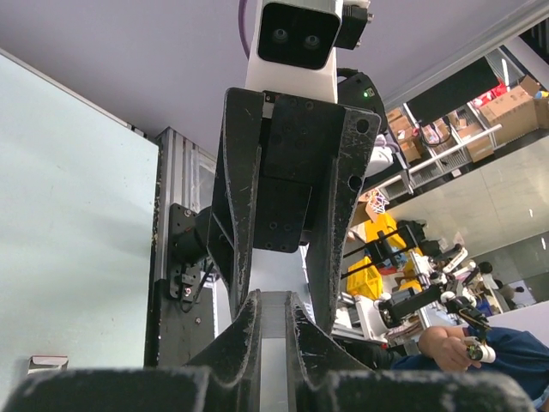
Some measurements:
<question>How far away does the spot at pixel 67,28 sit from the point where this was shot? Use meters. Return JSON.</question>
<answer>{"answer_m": 0.438}</answer>
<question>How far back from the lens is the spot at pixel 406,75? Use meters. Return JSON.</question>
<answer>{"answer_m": 0.575}</answer>
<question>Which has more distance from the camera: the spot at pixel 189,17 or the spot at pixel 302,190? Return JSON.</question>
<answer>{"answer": "spot at pixel 189,17"}</answer>
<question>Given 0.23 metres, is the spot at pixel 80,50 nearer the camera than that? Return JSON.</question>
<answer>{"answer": false}</answer>
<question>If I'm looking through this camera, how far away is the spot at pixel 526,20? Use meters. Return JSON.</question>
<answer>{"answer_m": 0.497}</answer>
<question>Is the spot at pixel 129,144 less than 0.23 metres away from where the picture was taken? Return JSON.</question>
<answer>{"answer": false}</answer>
